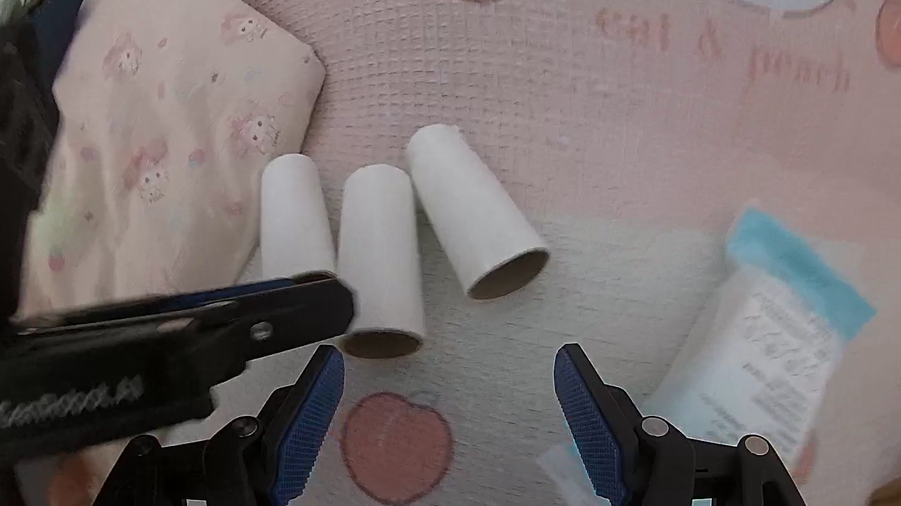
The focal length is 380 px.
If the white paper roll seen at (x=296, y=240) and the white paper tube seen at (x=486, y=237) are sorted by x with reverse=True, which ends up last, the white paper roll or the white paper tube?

The white paper roll.

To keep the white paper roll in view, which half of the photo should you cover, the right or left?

Right.

